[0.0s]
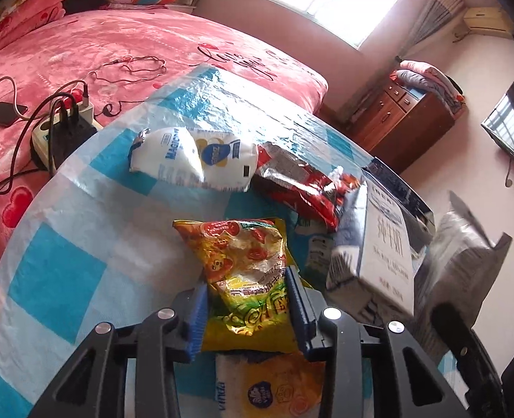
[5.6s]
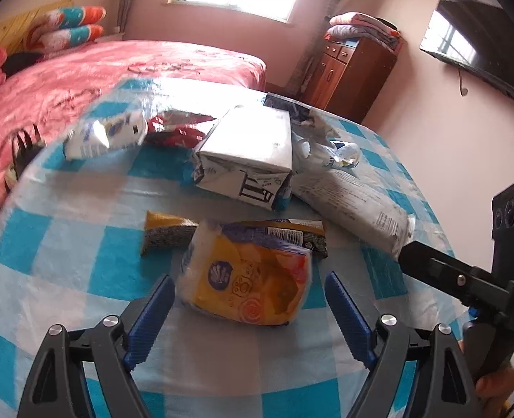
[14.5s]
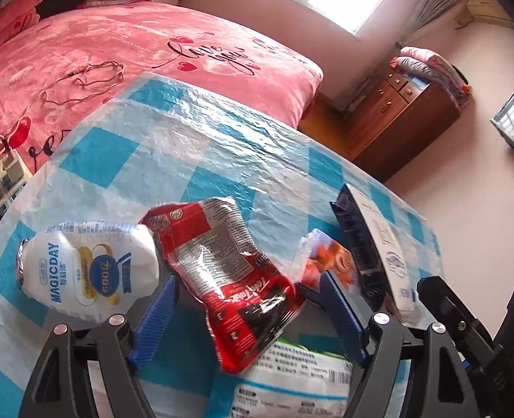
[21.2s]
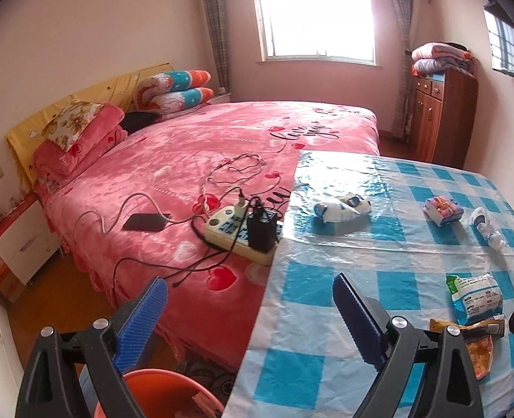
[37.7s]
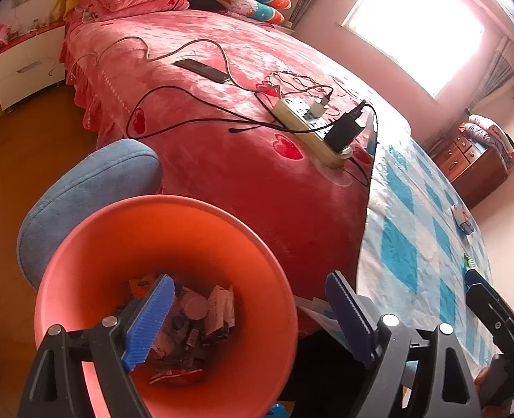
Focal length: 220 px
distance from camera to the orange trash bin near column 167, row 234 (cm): 20.1
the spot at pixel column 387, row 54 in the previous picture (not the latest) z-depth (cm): 164.4
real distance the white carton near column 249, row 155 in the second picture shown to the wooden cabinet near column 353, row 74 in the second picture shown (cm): 151.3
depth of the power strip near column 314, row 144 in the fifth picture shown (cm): 36.3
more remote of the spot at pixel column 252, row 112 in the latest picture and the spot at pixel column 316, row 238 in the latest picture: spot at pixel column 252, row 112 in the latest picture
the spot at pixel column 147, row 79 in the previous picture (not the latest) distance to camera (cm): 151.5
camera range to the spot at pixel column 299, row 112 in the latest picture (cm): 38.3
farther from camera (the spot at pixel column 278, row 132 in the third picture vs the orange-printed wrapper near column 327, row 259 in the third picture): spot at pixel column 278, row 132 in the third picture
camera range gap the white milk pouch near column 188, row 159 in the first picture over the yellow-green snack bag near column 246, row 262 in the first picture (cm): 3.0
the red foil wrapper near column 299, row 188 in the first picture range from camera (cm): 16.6
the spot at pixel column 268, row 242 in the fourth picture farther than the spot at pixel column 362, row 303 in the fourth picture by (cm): 28.7
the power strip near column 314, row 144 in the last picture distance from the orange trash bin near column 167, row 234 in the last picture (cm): 28.5
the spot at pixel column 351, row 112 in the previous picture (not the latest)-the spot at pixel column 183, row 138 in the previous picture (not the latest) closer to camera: spot at pixel column 183, row 138 in the previous picture (not the latest)
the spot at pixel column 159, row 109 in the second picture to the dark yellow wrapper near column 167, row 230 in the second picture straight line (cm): 21.6
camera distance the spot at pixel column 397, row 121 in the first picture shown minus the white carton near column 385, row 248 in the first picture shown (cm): 105.4
